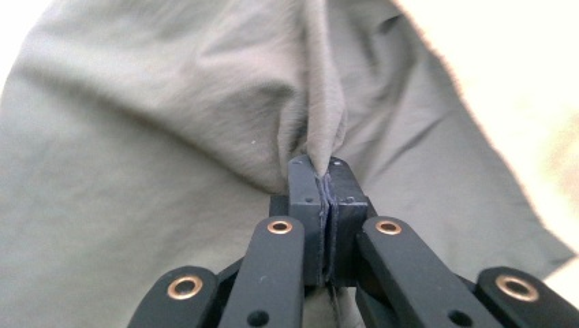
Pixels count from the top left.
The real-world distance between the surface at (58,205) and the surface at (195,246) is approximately 3.2 in.
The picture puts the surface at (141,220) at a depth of 6.7 in.
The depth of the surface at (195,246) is 6.7 in.
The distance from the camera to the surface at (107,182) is 6.9 in.
